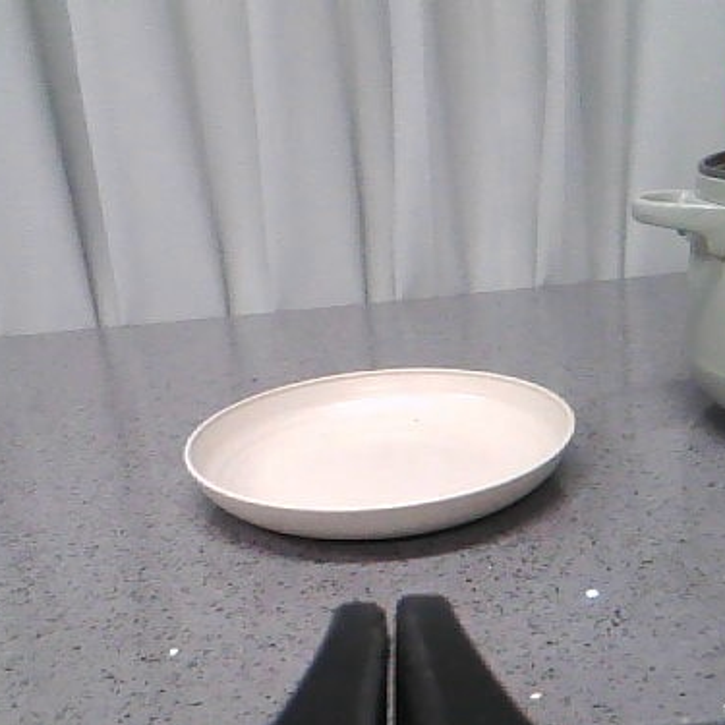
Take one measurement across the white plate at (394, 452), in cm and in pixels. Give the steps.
True span ≈ 18.5 cm
Endpoints: (189, 467), (569, 440)
Span in the image = √((569 - 189)² + (467 - 440)²) = 381 px
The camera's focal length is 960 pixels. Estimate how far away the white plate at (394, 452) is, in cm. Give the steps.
Depth = focal length · true span / span in the image = 960 · 18.5 / 381 = 46.6 cm
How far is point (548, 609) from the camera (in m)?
0.36
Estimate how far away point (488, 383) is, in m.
0.55
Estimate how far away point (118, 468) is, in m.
0.55
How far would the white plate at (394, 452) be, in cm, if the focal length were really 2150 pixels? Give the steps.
Depth = focal length · true span / span in the image = 2150 · 18.5 / 381 = 104.4 cm
